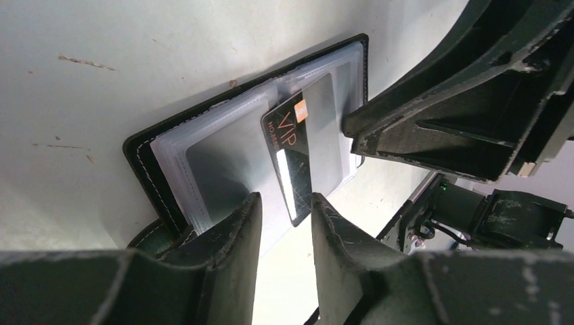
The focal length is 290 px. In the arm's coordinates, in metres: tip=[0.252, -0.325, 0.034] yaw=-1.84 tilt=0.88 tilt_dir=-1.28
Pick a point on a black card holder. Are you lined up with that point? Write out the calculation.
Black card holder: pixel (138, 152)
Spot straight below the gripper: (267, 188)
Error right in the picture ≈ -0.056 m
Error up in the picture ≈ 0.036 m
Picture right, in the arm's axes = (cos(yaw), sin(yaw)) = (cos(-1.84), sin(-1.84)) = (-0.266, -0.964)
Picture up, in the arm's axes = (-sin(yaw), cos(yaw)) = (0.964, -0.266)
Move = error right × picture right + error up × picture up = -0.056 × (-0.266, -0.964) + 0.036 × (0.964, -0.266) = (0.050, 0.044) m
New position = tip + move = (0.252, -0.325) + (0.050, 0.044) = (0.302, -0.281) m
Distance to move = √(0.050² + 0.044²) = 0.067 m
Lined up (within 0.02 m)? 0.067 ≥ 0.02, so no
